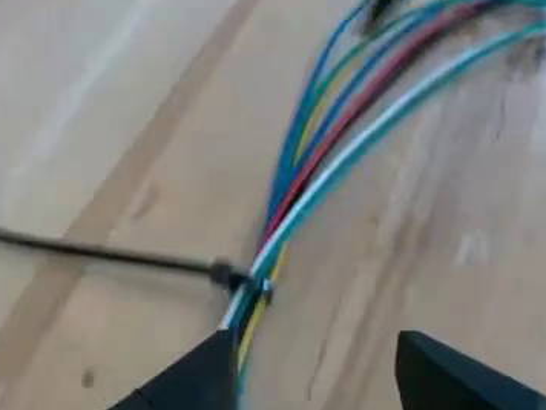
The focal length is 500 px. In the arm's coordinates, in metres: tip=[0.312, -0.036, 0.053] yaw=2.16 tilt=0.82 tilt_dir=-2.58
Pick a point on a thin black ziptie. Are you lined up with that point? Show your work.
Thin black ziptie: at (241, 278)
Where the gripper would land if lowered vertically: (282, 406)
Gap right in the picture ≈ -0.014 m
Gap up in the picture ≈ 0.043 m
Picture right, in the arm's axes = (cos(yaw), sin(yaw)) = (cos(2.16), sin(2.16)) = (-0.556, 0.831)
Picture up, in the arm's axes = (-sin(yaw), cos(yaw)) = (-0.831, -0.556)
Move = gap right * picture right + gap up * picture up = -0.014 * (-0.556, 0.831) + 0.043 * (-0.831, -0.556) = (-0.028, -0.036) m
New position = tip + move = (0.312, -0.036) + (-0.028, -0.036) = (0.284, -0.072) m
Length of the move = sqrt((-0.028)^2 + (-0.036)^2) = 0.046 m
Lined up (within 0.02 m)? 0.046 >= 0.02, so no
